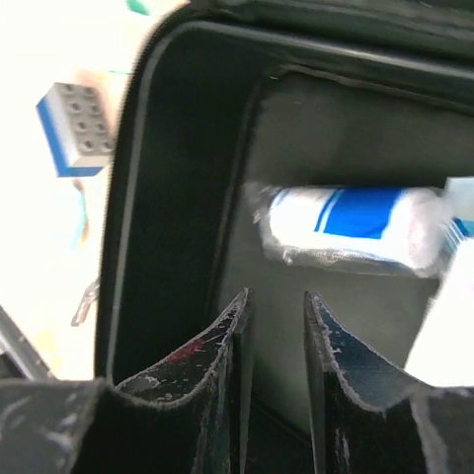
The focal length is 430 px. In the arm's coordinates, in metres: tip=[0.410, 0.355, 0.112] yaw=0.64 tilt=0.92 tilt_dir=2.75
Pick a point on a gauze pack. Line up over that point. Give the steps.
Gauze pack: pixel (347, 229)
Spot straight below the gripper: (373, 264)
Gap right in the picture ≈ 0.005 m (as if seen from straight overhead; perspective puts the point's pixel left of the landing spot)
Gap up in the picture ≈ 0.021 m
Picture right, in the arm's axes = (cos(yaw), sin(yaw)) = (cos(0.64), sin(0.64)) = (0.802, 0.597)
Picture up, in the arm's axes = (-sin(yaw), cos(yaw)) = (-0.597, 0.802)
Move = gap right × picture right + gap up × picture up = 0.005 × (0.802, 0.597) + 0.021 × (-0.597, 0.802) = (-0.009, 0.020) m
New position = tip + move = (0.410, 0.355) + (-0.009, 0.020) = (0.401, 0.375) m
Distance to move = √((-0.009)² + 0.020²) = 0.022 m
Lined up before moving (within 0.02 m)? 0.022 ≥ 0.02, so no
